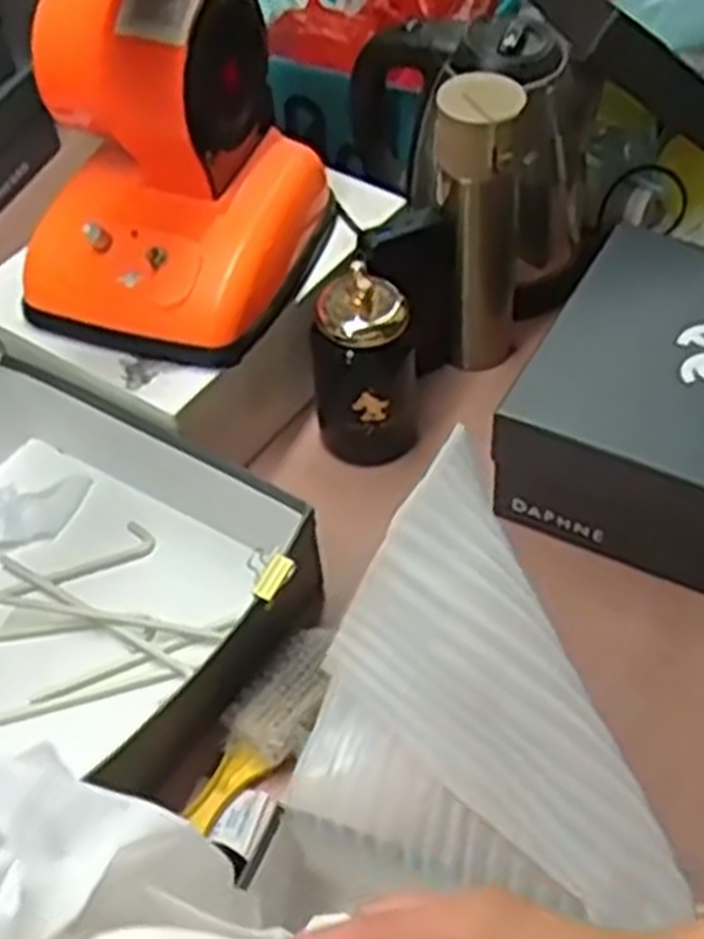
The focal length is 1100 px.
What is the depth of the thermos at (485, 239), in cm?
87.3
